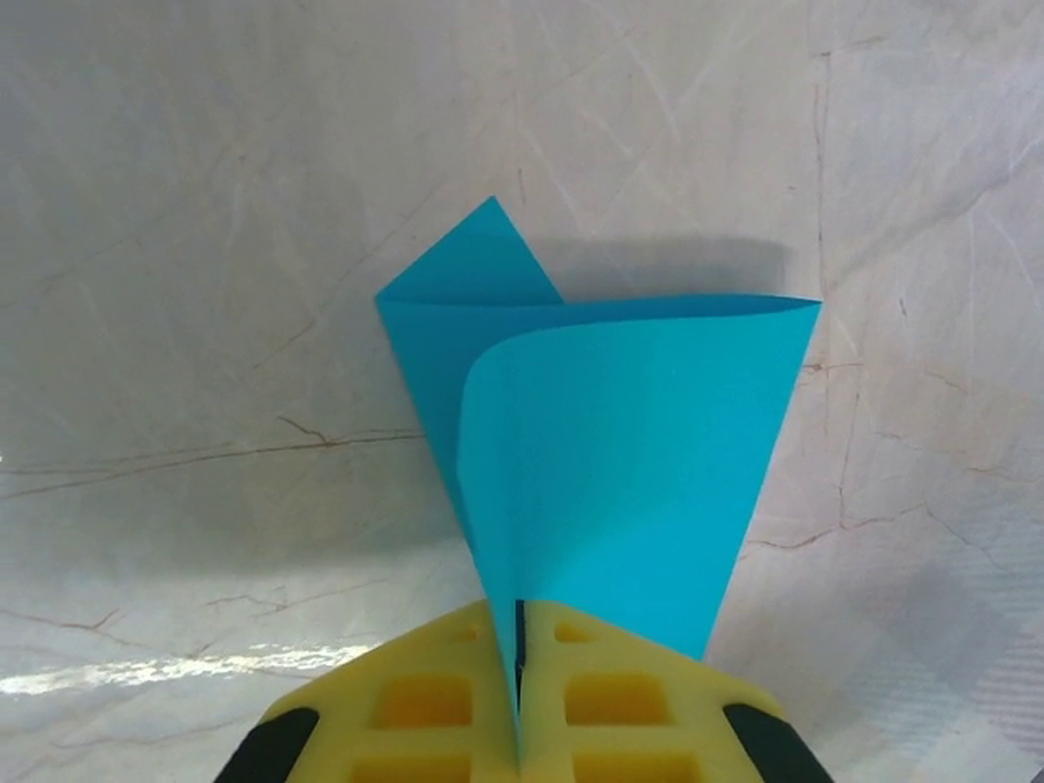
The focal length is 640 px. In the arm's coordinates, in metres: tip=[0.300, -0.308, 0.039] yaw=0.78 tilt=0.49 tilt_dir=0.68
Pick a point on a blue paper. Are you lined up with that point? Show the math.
Blue paper: pixel (604, 433)
Where the gripper would land: (465, 556)
Gap right in the picture ≈ 0.025 m
Gap up in the picture ≈ 0.017 m
Picture right, in the arm's axes = (cos(yaw), sin(yaw)) = (cos(0.78), sin(0.78)) = (0.711, 0.703)
Picture up, in the arm's axes = (-sin(yaw), cos(yaw)) = (-0.703, 0.711)
Move = gap right × picture right + gap up × picture up = 0.025 × (0.711, 0.703) + 0.017 × (-0.703, 0.711) = (0.006, 0.030) m
Goal = tip + move = (0.300, -0.308) + (0.006, 0.030) = (0.306, -0.278) m
Distance to move = √(0.006² + 0.030²) = 0.031 m
Lined up (within 0.02 m)? 0.031 ≥ 0.02, so no
